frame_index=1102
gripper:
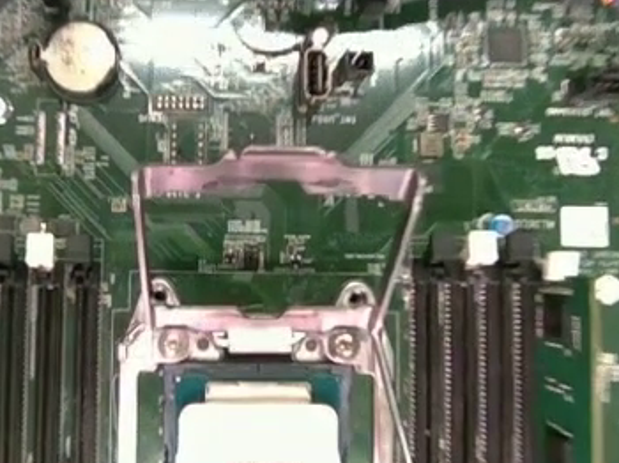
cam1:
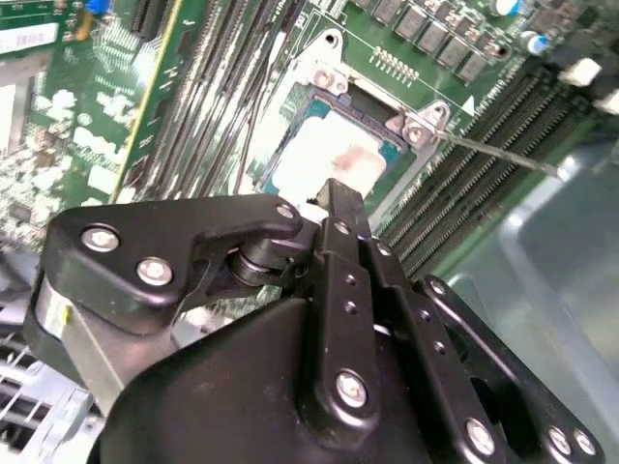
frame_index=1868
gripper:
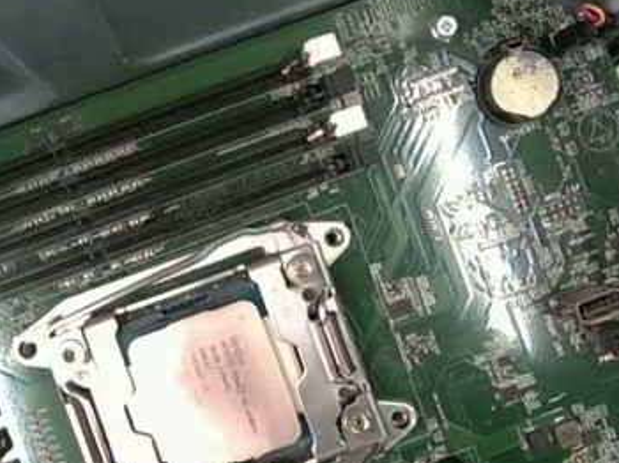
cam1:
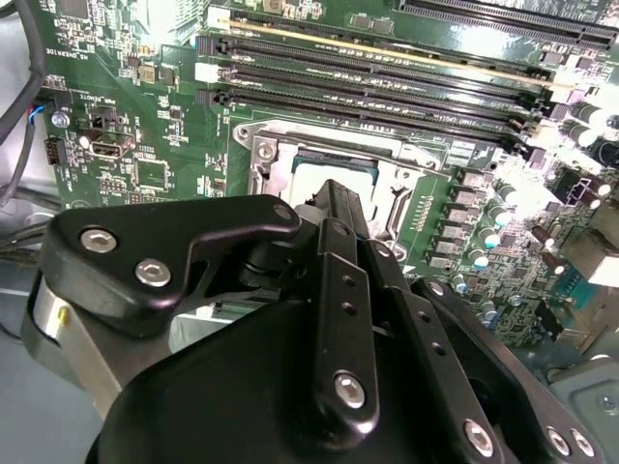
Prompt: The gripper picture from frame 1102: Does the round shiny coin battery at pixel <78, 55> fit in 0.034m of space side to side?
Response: Yes.

